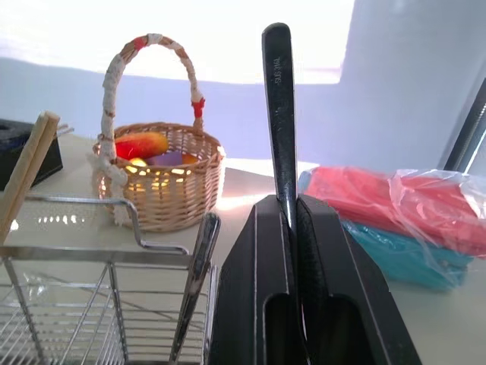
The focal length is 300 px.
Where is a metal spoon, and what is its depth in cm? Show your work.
Pixel: (279, 115)
Edge pixels: (275, 23), (286, 216)
Apparent span = √((286 − 275)² + (216 − 23)²) = 193 px
True span ≈ 6.1 cm
Distance = focal length × true span / apparent span = 300 × 6.1 / 193 = 9.5 cm
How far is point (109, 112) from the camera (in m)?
0.370
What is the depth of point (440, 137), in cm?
73.9
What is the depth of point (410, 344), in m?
0.052
